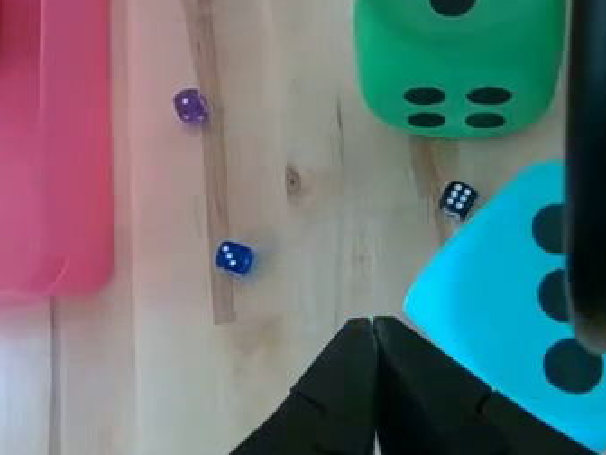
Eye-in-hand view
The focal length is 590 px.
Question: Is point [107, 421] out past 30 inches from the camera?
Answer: no

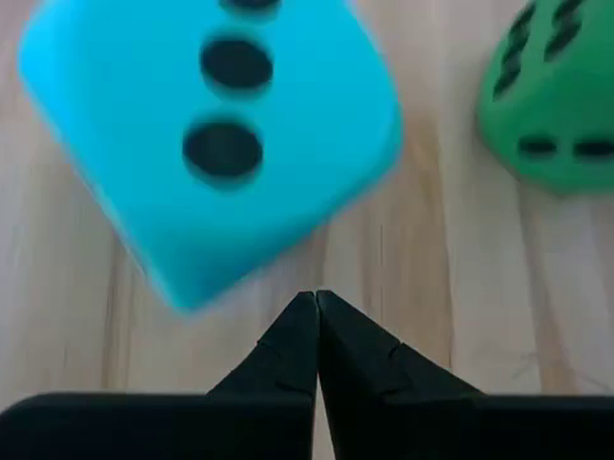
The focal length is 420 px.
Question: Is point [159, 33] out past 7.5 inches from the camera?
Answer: no

